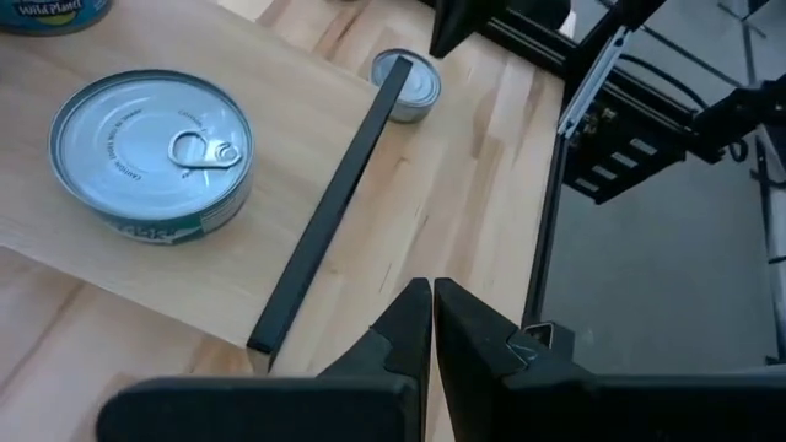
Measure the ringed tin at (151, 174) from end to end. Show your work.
Physical size ≈ 8.8 cm
Endpoints: (151, 70), (151, 242)
Apparent size = 242 − 70 = 172 px
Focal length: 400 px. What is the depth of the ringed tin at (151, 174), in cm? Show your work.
Depth = focal length × physical size ÷ apparent size = 400 × 8.8 ÷ 172 = 20.5 cm
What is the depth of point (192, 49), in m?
0.246
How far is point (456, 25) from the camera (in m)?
0.381
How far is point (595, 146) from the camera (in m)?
0.663
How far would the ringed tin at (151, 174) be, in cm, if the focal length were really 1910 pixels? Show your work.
Depth = focal length × physical size ÷ apparent size = 1910 × 8.8 ÷ 172 = 97.7 cm
